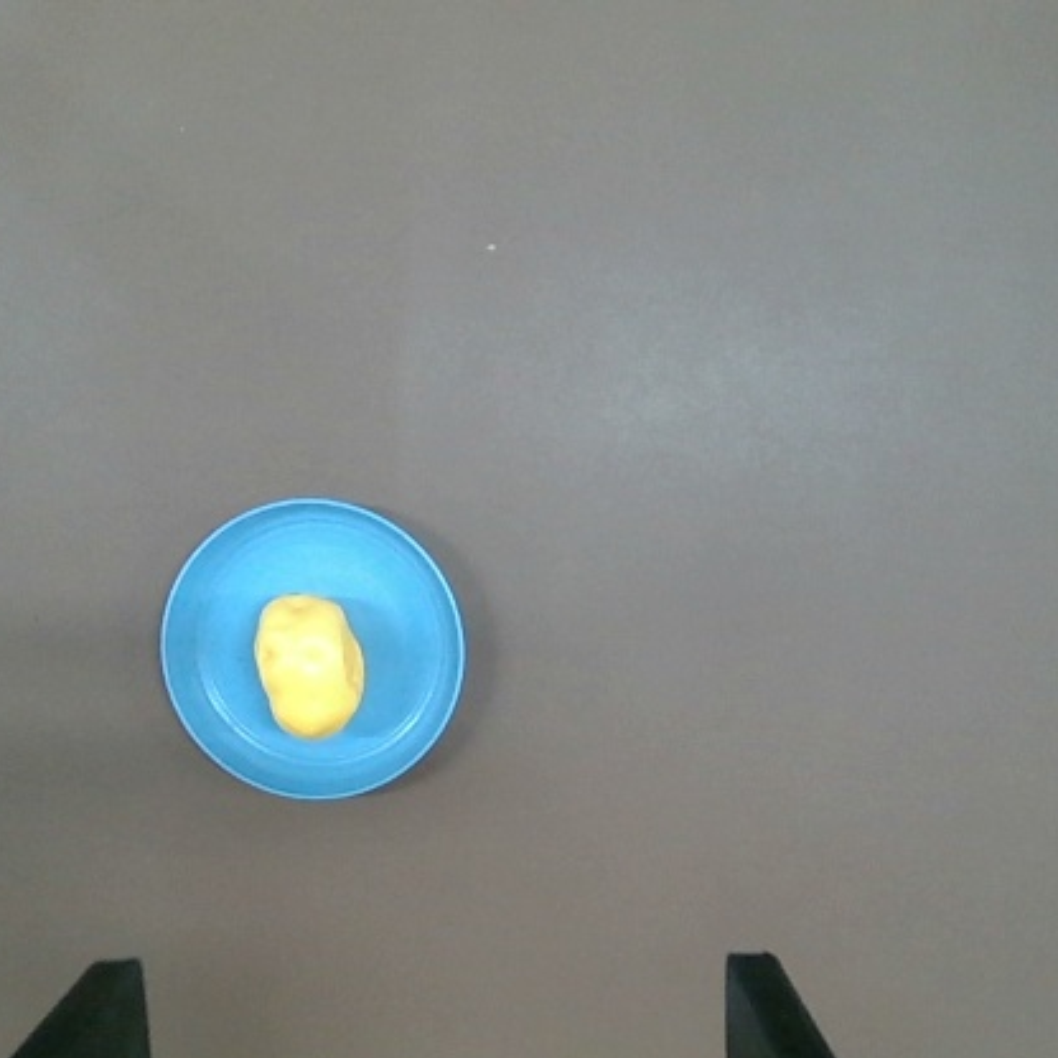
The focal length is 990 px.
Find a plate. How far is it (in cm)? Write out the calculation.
Pixel: (329, 548)
Opposite edges: (161, 648), (464, 648)
Span in the image = 464 - 161 = 303 px
Actual span ≈ 19.9 cm
Depth = focal length · actual span / span in the image = 990 · 19.9 / 303 = 65.0 cm
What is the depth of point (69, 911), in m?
0.695
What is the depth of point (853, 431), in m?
0.636
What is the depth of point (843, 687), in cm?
65.9
